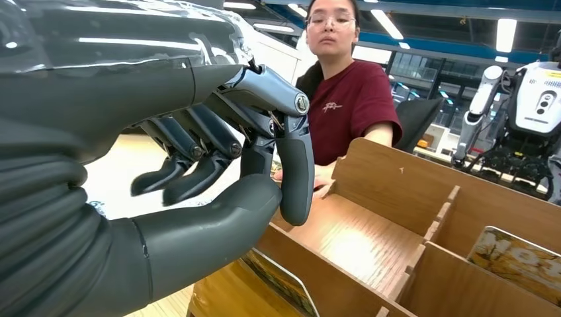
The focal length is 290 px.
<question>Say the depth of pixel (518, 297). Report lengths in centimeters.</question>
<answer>14.4 centimeters</answer>
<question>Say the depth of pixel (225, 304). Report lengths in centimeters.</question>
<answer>16.5 centimeters</answer>
